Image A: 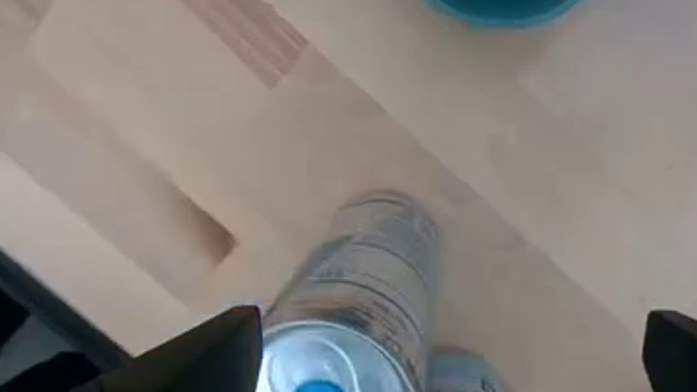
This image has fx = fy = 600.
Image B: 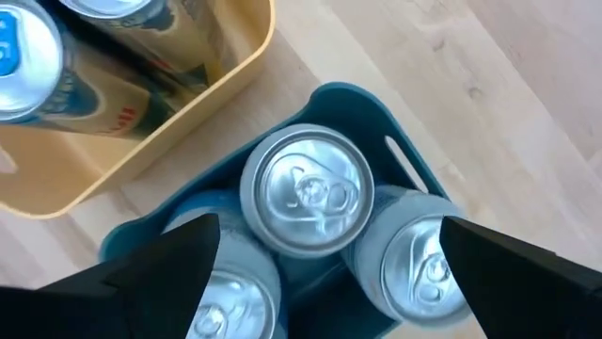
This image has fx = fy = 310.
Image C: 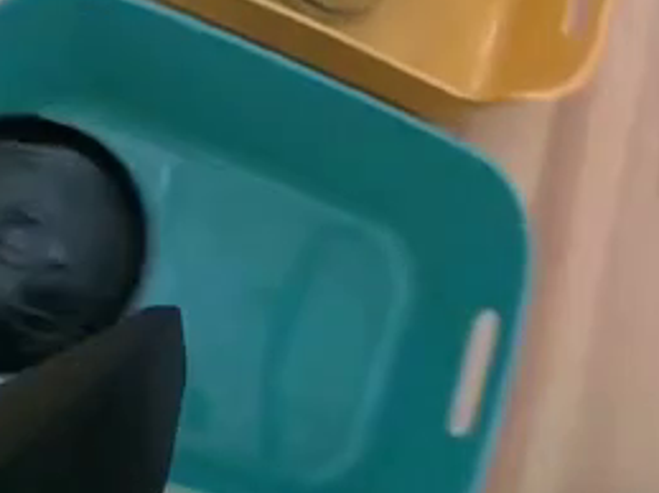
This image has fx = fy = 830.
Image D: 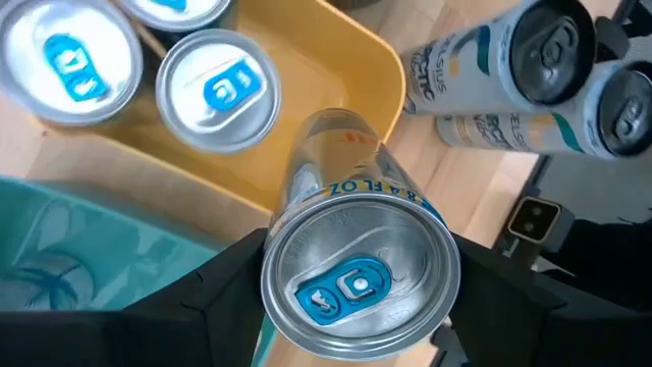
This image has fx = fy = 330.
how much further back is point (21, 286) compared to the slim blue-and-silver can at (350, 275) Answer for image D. By about 118 mm.
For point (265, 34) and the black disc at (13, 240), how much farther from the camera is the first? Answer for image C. I'd say 172 mm.
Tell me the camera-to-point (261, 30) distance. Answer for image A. It's 266 mm away.
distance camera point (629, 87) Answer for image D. It's roughly 183 mm from the lens.
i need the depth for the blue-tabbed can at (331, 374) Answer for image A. Depth: 144 mm.
